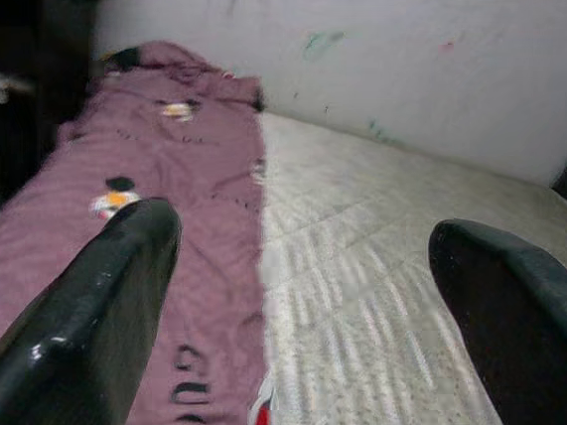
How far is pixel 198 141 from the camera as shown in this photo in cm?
95.3

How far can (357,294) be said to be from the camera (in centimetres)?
70.8

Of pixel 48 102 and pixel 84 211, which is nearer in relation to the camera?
pixel 84 211

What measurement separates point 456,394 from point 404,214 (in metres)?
0.522

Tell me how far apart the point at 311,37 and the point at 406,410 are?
1.125 m

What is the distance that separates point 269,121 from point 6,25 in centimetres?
71.9

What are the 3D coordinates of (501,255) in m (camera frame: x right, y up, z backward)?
(0.041, -0.008, -0.075)

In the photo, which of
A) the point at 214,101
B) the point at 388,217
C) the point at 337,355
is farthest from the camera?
the point at 214,101

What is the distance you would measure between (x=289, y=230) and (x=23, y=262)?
0.451m

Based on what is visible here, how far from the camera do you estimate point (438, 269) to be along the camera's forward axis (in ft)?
0.331

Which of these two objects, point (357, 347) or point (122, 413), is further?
point (357, 347)

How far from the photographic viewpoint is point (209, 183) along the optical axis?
0.815m

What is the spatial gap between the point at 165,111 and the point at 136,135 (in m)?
0.159

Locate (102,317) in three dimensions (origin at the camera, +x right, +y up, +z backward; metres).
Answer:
(-0.027, -0.016, -0.061)

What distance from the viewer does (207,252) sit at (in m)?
0.642

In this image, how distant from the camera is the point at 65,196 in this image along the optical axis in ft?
2.204

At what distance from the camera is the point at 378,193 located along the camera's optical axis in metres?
1.104

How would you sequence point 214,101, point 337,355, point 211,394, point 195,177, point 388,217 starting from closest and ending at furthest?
1. point 211,394
2. point 337,355
3. point 195,177
4. point 388,217
5. point 214,101

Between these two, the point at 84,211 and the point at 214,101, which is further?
the point at 214,101

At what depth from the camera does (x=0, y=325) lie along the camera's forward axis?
1.459ft

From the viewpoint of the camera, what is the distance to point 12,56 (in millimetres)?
910

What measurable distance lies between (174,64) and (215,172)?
0.538 metres

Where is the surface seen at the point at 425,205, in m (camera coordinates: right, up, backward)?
(0.399, 0.021, -1.141)
